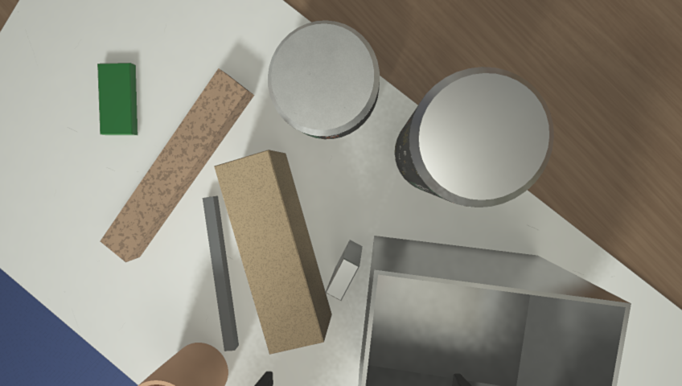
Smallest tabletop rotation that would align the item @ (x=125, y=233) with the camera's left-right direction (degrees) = 52
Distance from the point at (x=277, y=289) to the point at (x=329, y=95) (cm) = 15
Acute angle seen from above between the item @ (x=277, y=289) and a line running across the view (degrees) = 74
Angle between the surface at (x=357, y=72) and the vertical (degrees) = 90
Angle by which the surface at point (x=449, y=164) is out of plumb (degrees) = 90
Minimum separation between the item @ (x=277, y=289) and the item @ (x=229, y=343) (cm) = 3
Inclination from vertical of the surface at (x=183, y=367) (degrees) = 2
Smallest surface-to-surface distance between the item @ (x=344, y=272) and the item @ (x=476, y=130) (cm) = 7
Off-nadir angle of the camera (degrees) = 7
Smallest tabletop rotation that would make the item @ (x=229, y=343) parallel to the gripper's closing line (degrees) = 83
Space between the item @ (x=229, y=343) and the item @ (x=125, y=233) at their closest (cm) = 2
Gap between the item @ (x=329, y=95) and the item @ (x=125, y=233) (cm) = 2
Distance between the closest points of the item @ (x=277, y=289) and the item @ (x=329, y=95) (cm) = 2
